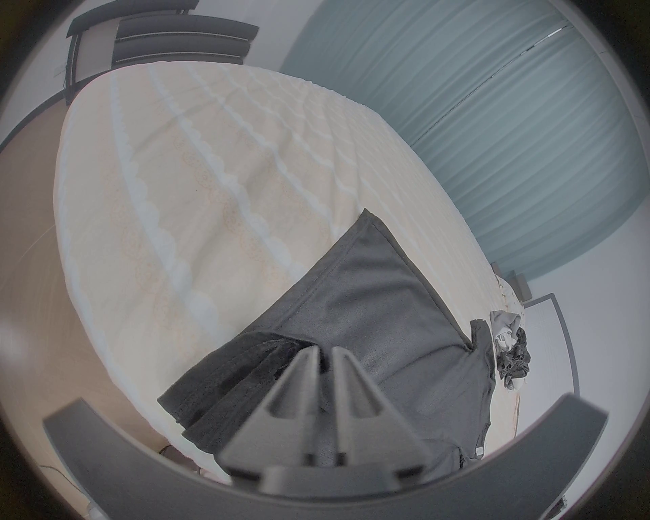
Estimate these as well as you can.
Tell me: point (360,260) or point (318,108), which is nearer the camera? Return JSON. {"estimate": "point (360,260)"}
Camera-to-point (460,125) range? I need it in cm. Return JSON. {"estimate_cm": 92.9}
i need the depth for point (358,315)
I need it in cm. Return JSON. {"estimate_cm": 15.5}
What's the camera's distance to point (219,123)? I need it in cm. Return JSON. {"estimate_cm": 17.0}
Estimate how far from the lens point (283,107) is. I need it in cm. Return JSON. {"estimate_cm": 27.4}
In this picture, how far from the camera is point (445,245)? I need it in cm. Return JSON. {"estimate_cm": 44.0}
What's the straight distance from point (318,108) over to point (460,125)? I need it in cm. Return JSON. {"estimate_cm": 137.1}
